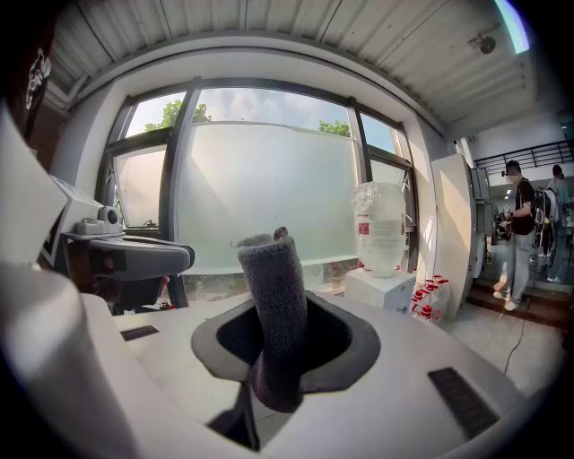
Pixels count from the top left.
Query: dist the point at <282, 224> to the dark grey cloth at <279, 309> (cm)? Digits only.
Result: 101.7
Query: how far between the dispenser at <383, 278> and the point at <372, 126>
Give it in cm. Digits only.
Result: 183.1
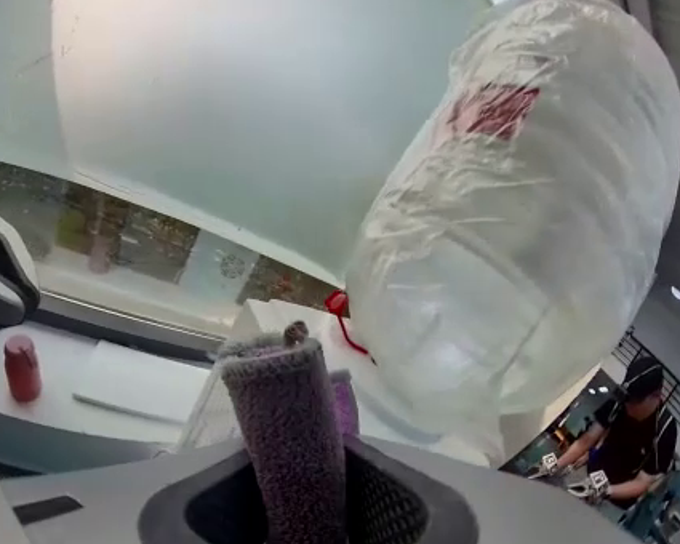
Query: dist the point at <168, 362> to the cloth at <287, 468> (cm)? Digits only.
Result: 70.5
Query: how far between the point at <455, 447> and the point at <183, 404>
Give it in cm. Digits only.
Result: 60.8
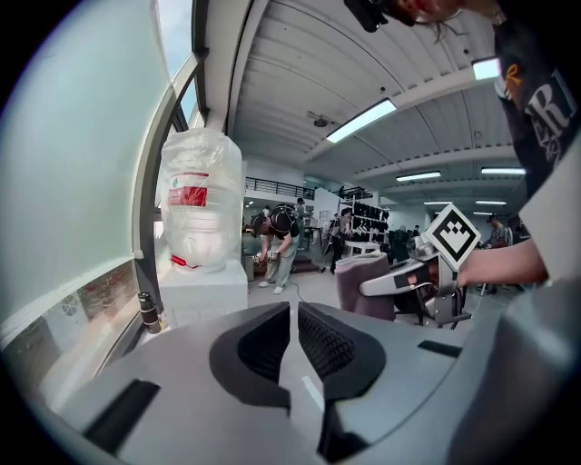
Query: dist the point at <290, 179> to the dispenser at <205, 290> (cm)? Digits only.
Result: 401.8
Query: how far between the cloth at <351, 280> and the point at <285, 109>
Give it in cm. Digits only.
Result: 254.6
